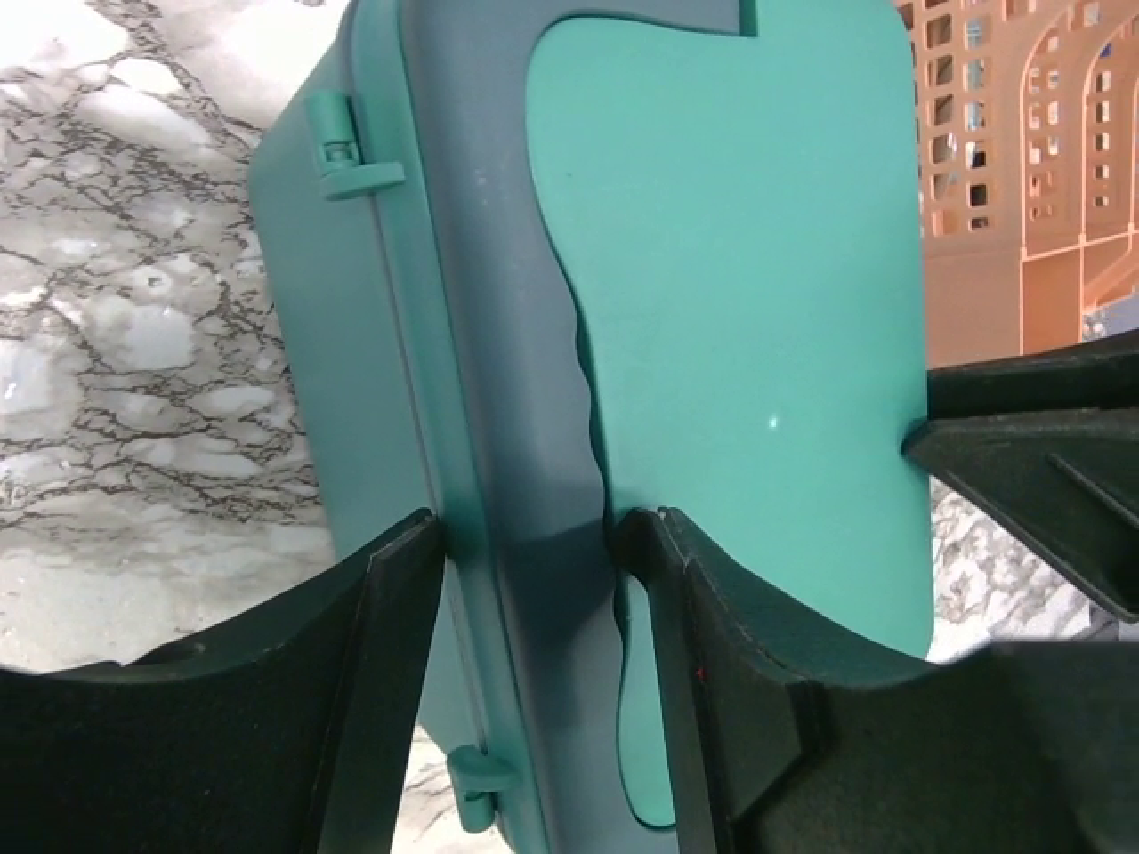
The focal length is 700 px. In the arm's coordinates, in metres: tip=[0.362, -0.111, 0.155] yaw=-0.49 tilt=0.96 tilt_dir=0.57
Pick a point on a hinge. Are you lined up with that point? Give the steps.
Hinge: at (346, 177)
Spot straight below the gripper: (542, 523)
Error right in the picture ≈ -0.040 m
Error up in the picture ≈ 0.066 m
Picture right, in the arm's axes = (cos(yaw), sin(yaw)) = (cos(-0.49), sin(-0.49)) = (0.882, -0.471)
Picture up, in the arm's axes = (-sin(yaw), cos(yaw)) = (0.471, 0.882)
Move = error right × picture right + error up × picture up = -0.040 × (0.882, -0.471) + 0.066 × (0.471, 0.882) = (-0.004, 0.077) m
New position = tip + move = (0.362, -0.111) + (-0.004, 0.077) = (0.358, -0.034) m
Length of the move = √((-0.004)² + 0.077²) = 0.077 m
Lined up (within 0.02 m)? 0.077 ≥ 0.02, so no
